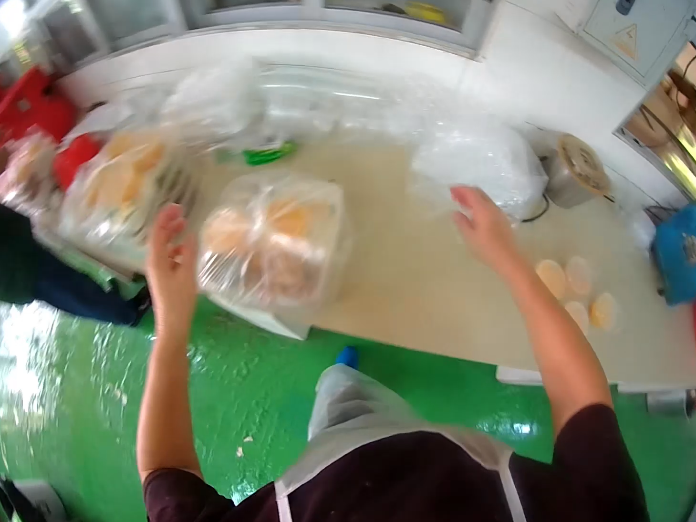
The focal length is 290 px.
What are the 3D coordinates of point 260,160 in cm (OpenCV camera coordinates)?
(-20.9, -24.2, 64.8)

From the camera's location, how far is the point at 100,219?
0.396 metres

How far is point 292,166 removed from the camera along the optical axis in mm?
652

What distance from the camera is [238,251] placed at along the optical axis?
16.99 inches

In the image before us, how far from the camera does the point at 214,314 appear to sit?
129.4cm

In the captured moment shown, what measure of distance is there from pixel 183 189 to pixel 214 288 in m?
0.272

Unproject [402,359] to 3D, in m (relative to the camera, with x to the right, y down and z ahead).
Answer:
(0.223, 0.407, 1.150)

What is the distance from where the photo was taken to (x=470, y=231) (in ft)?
1.174

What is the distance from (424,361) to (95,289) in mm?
1888

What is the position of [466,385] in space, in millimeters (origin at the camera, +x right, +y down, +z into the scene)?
(534, 555, 1150)

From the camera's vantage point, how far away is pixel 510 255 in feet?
1.062

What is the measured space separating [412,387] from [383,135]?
100.1 centimetres

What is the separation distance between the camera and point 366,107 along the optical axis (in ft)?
1.925

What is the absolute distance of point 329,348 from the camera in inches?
52.35

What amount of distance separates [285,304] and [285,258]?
88 millimetres

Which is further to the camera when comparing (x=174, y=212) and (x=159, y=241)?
(x=174, y=212)

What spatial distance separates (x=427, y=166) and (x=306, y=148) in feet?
0.902

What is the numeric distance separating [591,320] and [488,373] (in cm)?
77.0

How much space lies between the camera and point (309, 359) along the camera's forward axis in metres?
1.273
